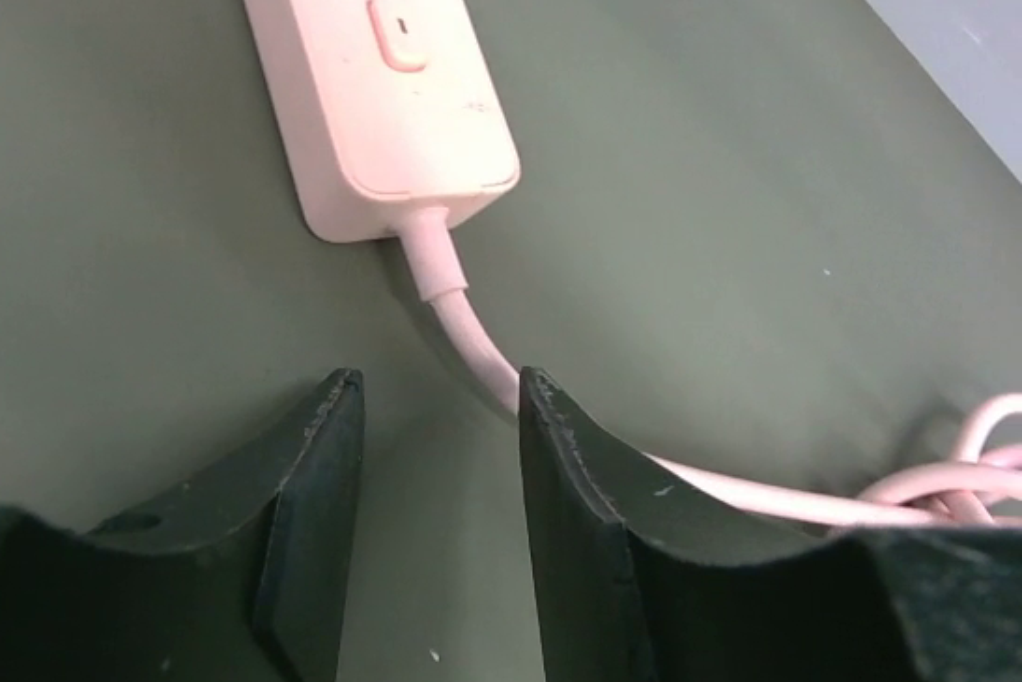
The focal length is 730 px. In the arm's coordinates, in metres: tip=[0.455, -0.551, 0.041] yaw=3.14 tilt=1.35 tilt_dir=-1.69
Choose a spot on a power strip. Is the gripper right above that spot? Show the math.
Power strip: pixel (393, 127)
Where the gripper would land: (418, 399)
Error right in the image ≈ -0.019 m
Error up in the image ≈ 0.045 m
Image right, in the arm's axes = (cos(yaw), sin(yaw)) = (cos(3.14), sin(3.14)) = (-1.000, 0.002)
Image up, in the arm's axes = (-sin(yaw), cos(yaw)) = (-0.002, -1.000)
Move = error right · image right + error up · image up = -0.019 · (-1.000, 0.002) + 0.045 · (-0.002, -1.000) = (0.019, -0.045) m
New position = tip + move = (0.455, -0.551) + (0.019, -0.045) = (0.474, -0.596) m
Distance to move = √(0.019² + (-0.045)²) = 0.049 m
Lined up (within 0.02 m)? 0.049 ≥ 0.02, so no
